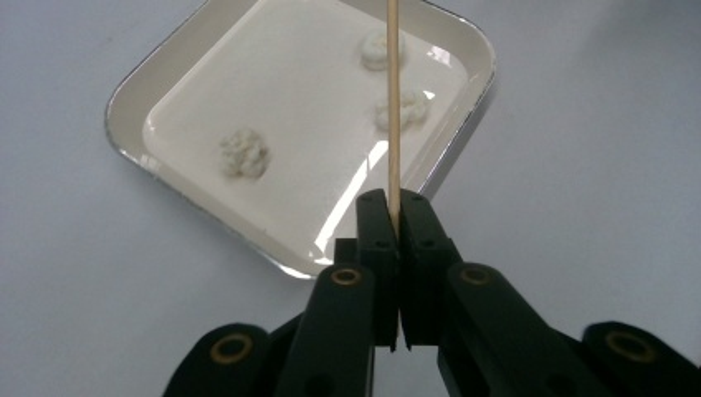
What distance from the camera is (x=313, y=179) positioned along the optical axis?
0.171 metres

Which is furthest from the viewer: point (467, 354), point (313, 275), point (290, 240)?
point (290, 240)

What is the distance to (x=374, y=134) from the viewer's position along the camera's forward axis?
178 mm

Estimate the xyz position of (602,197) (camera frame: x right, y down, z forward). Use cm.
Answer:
(11.7, -0.1, 16.5)

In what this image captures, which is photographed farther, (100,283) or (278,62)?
(278,62)

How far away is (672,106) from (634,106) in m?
0.018

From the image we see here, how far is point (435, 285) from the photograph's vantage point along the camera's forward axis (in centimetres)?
7.4

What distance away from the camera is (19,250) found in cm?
16.5

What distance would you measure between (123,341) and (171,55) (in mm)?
139

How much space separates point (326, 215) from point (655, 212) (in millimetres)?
150

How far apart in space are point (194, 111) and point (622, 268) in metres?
0.215

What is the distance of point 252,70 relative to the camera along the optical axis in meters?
0.194

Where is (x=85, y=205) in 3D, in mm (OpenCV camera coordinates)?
(-129, 3, 172)

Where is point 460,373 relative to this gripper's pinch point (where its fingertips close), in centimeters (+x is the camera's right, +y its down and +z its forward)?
(1.1, 2.5, -4.7)

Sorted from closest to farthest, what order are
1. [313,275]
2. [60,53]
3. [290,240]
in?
[313,275] < [290,240] < [60,53]

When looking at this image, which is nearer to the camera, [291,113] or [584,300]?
[584,300]

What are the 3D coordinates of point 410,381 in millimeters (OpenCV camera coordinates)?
(24, 73, 142)

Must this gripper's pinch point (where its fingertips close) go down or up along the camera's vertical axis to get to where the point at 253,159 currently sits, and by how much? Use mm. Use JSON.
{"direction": "up", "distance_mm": 25}

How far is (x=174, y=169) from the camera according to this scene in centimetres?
17.4

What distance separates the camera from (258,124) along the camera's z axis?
182 mm

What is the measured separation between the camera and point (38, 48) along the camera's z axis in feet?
0.678

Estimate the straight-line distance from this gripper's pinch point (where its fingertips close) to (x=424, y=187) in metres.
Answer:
0.063

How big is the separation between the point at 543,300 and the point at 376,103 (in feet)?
0.391

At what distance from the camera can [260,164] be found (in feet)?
0.556

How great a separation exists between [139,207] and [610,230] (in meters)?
0.218

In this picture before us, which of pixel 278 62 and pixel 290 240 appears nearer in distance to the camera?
pixel 290 240

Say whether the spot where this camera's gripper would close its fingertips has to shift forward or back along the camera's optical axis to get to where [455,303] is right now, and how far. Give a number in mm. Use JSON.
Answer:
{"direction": "back", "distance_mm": 49}
